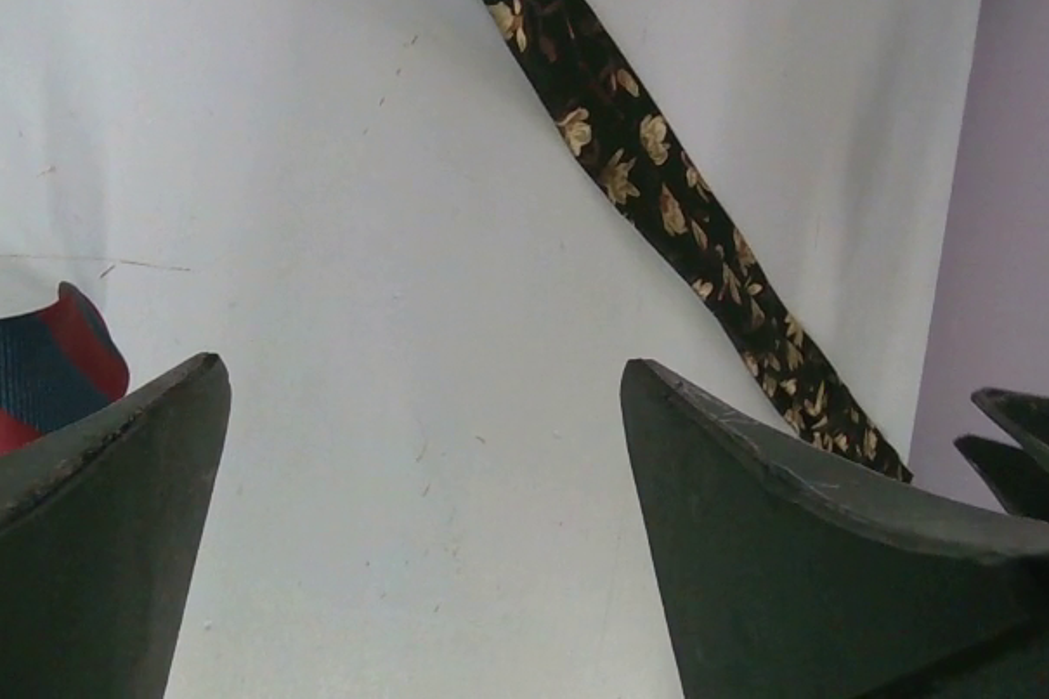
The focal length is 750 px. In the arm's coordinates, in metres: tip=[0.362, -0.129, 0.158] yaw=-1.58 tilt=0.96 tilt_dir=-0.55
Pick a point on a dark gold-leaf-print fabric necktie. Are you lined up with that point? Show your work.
Dark gold-leaf-print fabric necktie: pixel (623, 143)
Going straight down, the gripper lands at: (176, 299)
Error right in the image ≈ 0.232 m
Error up in the image ≈ 0.067 m
Image right, in the arm's axes = (cos(yaw), sin(yaw)) = (cos(-1.58), sin(-1.58)) = (-0.009, -1.000)
Image up, in the arm's axes = (-sin(yaw), cos(yaw)) = (1.000, -0.009)
Move = error right * image right + error up * image up = 0.232 * (-0.009, -1.000) + 0.067 * (1.000, -0.009) = (0.065, -0.233) m
Goal = tip + move = (0.362, -0.129) + (0.065, -0.233) = (0.427, -0.362) m
Distance to move = sqrt(0.065^2 + (-0.233)^2) = 0.242 m
Lined up (within 0.02 m)? 0.242 >= 0.02, so no
